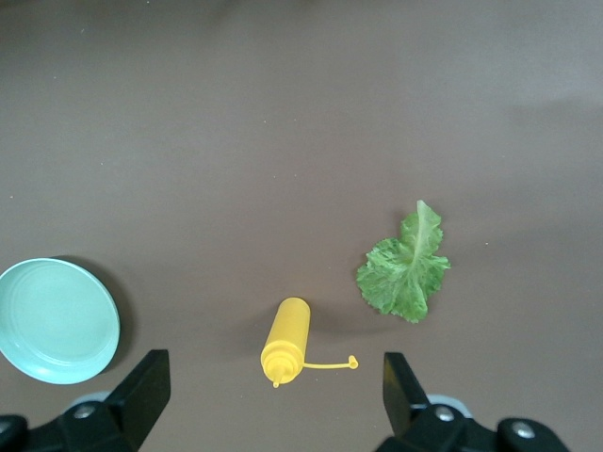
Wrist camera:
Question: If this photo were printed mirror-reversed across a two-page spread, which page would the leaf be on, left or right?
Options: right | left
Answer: left

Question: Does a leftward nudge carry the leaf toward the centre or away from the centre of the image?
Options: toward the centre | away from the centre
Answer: toward the centre

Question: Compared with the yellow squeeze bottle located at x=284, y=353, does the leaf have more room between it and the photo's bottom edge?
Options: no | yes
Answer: yes

